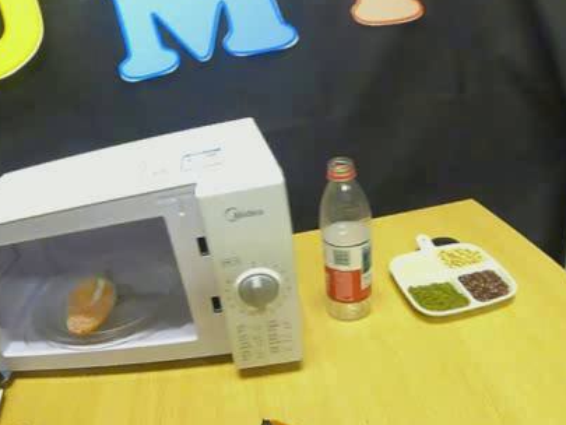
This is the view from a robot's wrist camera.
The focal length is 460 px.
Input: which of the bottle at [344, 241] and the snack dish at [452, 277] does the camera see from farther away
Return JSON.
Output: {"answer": "snack dish"}
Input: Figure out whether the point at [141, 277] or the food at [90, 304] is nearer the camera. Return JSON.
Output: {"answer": "food at [90, 304]"}
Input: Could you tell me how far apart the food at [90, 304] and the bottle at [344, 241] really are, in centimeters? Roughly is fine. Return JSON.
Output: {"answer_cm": 33}
